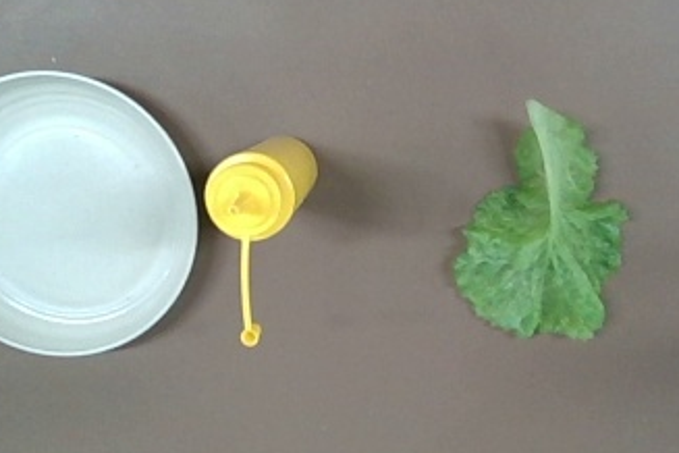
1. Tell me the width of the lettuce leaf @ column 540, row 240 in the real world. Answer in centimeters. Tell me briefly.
The span of the lettuce leaf @ column 540, row 240 from edge to edge is 10.6 cm.
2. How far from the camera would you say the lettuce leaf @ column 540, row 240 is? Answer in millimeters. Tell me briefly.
The depth of the lettuce leaf @ column 540, row 240 is 549 mm.
